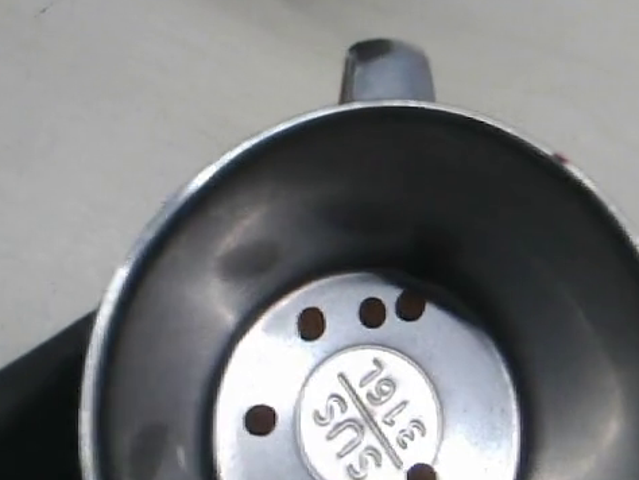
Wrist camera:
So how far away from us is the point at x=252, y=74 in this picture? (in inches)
Somewhere near 8.0 inches.
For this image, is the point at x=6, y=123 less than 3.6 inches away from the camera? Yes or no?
no
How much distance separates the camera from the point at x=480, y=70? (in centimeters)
20.3 centimeters or so.
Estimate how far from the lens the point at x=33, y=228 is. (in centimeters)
About 18.5 centimeters.
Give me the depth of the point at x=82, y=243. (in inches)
Depth: 7.2 inches.
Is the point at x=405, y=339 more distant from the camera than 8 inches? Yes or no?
no
